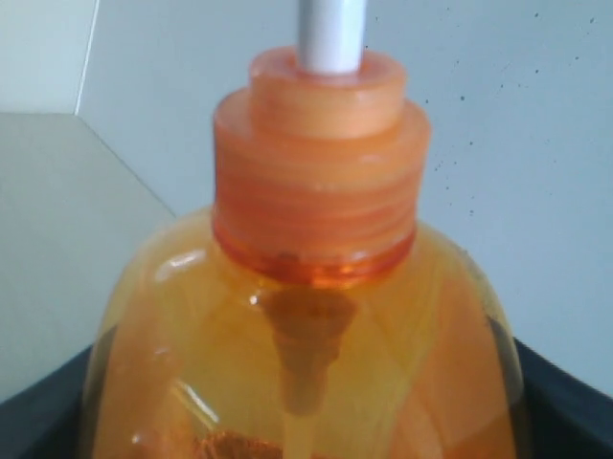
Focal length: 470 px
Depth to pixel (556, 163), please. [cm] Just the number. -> 38.4
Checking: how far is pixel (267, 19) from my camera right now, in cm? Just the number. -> 56.6
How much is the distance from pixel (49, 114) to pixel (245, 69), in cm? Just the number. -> 45.1
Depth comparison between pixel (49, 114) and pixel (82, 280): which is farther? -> pixel (49, 114)
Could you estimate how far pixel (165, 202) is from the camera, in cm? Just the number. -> 74.5
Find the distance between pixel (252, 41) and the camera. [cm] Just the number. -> 58.5
